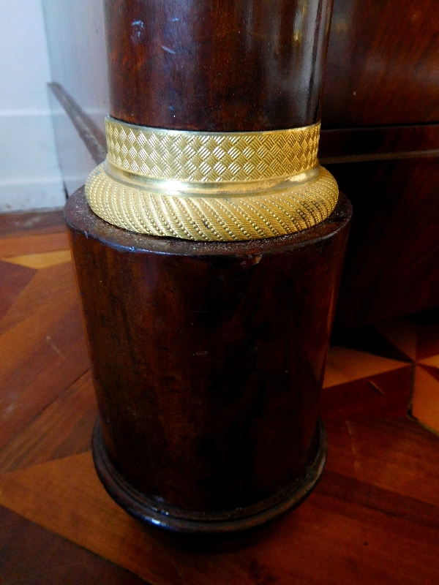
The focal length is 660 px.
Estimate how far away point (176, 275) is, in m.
0.253
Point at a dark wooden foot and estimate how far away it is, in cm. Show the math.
Pixel: (206, 366)
Opposite edges: (200, 243), (215, 530)
Size in pixels = √((215 - 200)² + (530 - 243)²) = 287 px
Real size ≈ 12.4 cm
Depth = focal length · real size / size in pixels = 660 · 12.4 / 287 = 28.5 cm
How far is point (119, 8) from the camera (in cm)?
25.2
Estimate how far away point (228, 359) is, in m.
0.274
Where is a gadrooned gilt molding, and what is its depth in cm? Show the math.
Pixel: (211, 183)
Opposite edges: (88, 179), (336, 186)
Size in pixels = √((336 - 88)² + (186 - 179)²) = 248 px
Real size ≈ 9.9 cm
Depth = focal length · real size / size in pixels = 660 · 9.9 / 248 = 26.3 cm
